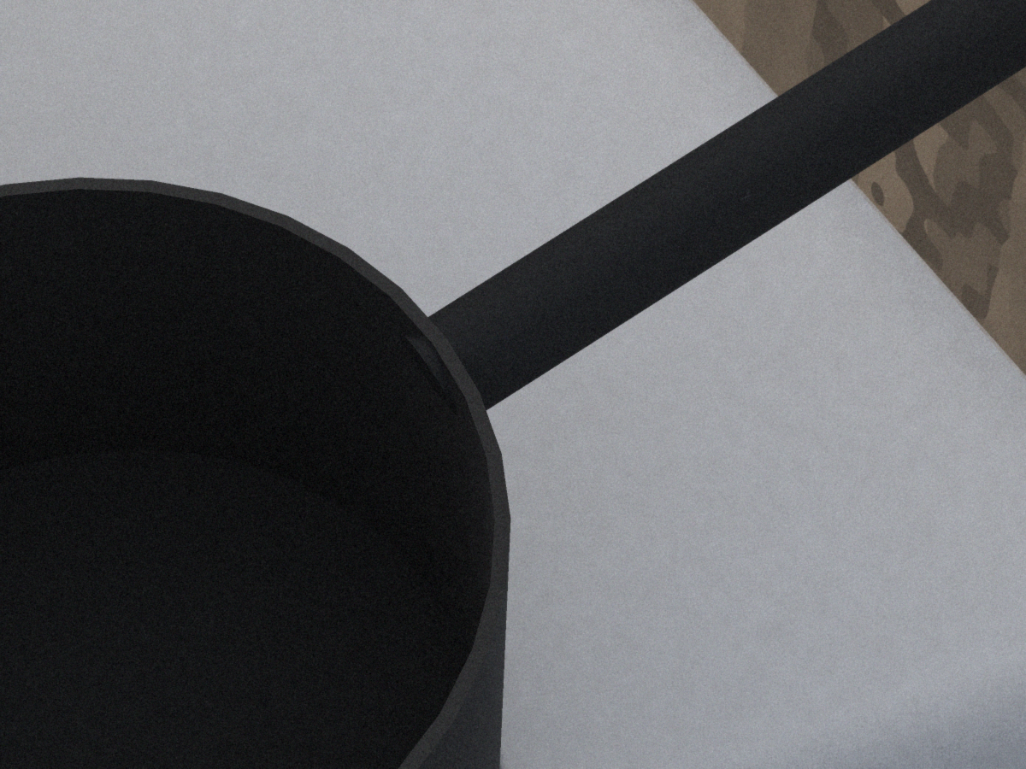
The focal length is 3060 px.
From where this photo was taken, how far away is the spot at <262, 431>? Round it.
approx. 68 cm
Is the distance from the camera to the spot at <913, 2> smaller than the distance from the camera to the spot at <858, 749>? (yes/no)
no
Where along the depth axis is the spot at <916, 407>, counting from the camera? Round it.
approx. 70 cm
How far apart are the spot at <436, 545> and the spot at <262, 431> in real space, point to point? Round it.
approx. 5 cm
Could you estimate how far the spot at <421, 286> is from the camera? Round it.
approx. 72 cm
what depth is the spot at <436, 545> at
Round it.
approx. 65 cm
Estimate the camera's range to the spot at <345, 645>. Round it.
approx. 66 cm
